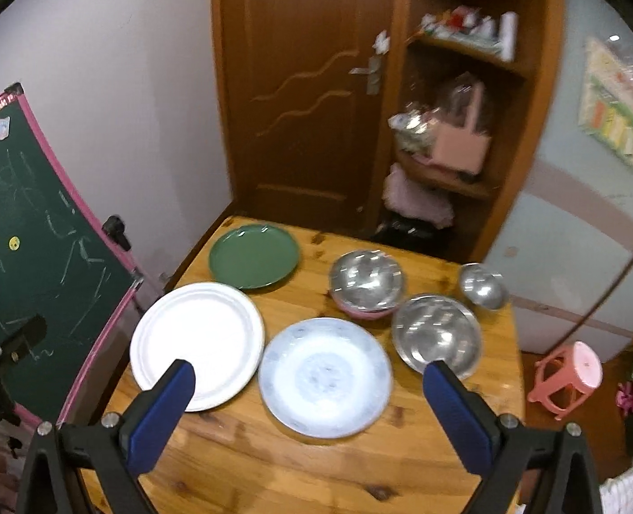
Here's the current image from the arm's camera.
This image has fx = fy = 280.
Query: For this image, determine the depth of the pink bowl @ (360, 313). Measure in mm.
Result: about 389 mm
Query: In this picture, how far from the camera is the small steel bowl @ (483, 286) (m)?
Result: about 0.447 m
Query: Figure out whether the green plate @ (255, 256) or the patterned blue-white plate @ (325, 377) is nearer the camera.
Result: the patterned blue-white plate
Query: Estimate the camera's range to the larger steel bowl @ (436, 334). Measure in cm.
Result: about 40.4 cm
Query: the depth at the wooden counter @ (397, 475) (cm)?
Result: about 25.9 cm
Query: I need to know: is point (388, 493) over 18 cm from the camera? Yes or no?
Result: yes
